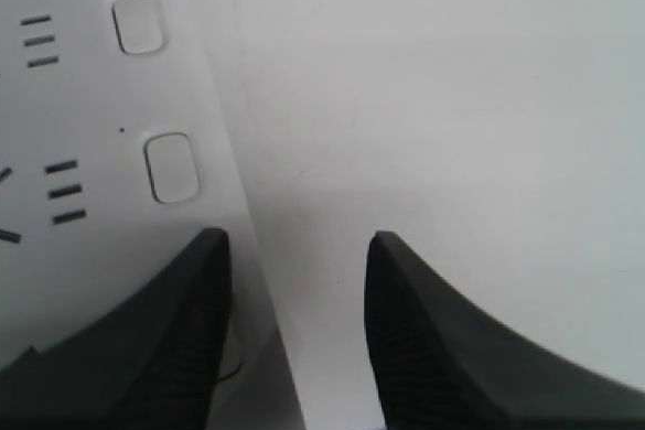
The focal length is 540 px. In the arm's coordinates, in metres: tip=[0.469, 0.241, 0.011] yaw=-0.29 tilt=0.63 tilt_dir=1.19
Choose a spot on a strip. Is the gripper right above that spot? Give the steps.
Strip: pixel (1, 176)
Spot straight below the gripper: (288, 299)
Error right in the picture ≈ -0.066 m
Error up in the picture ≈ 0.025 m
Picture right, in the arm's axes = (cos(yaw), sin(yaw)) = (cos(-0.29), sin(-0.29)) = (0.958, -0.286)
Picture up, in the arm's axes = (-sin(yaw), cos(yaw)) = (0.286, 0.958)
Move = error right × picture right + error up × picture up = -0.066 × (0.958, -0.286) + 0.025 × (0.286, 0.958) = (-0.056, 0.043) m
Goal = tip + move = (0.469, 0.241) + (-0.056, 0.043) = (0.413, 0.284) m
Length of the move = √((-0.056)² + 0.043²) = 0.071 m
Lined up (within 0.02 m)? 0.071 ≥ 0.02, so no
